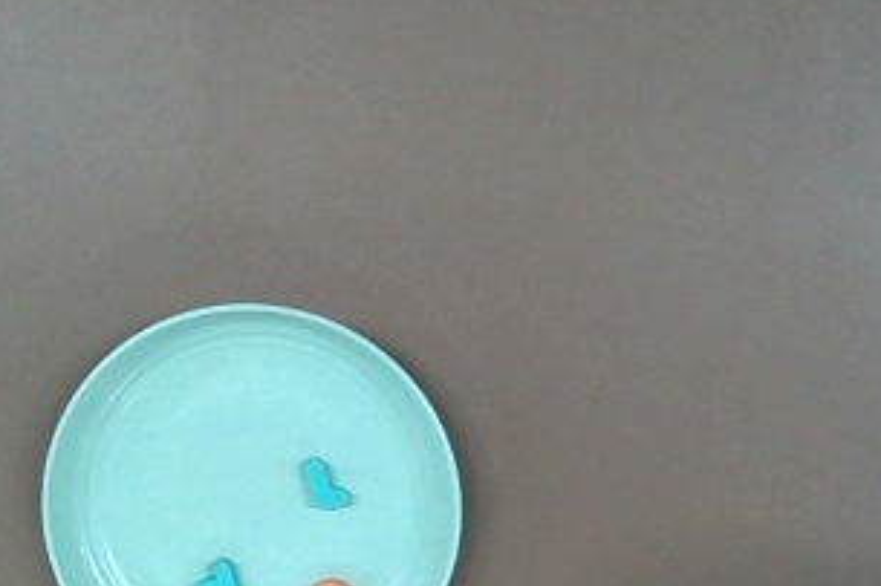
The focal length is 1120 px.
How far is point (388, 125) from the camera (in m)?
0.521
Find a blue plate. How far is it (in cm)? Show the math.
Pixel: (249, 463)
Endpoints: (44, 509), (460, 509)
Apparent size = 460 - 44 = 416 px
True size ~ 19.8 cm
Depth = focal length * true size / apparent size = 1120 * 19.8 / 416 = 53.3 cm
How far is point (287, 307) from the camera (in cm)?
51.4
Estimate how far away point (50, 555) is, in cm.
53.1
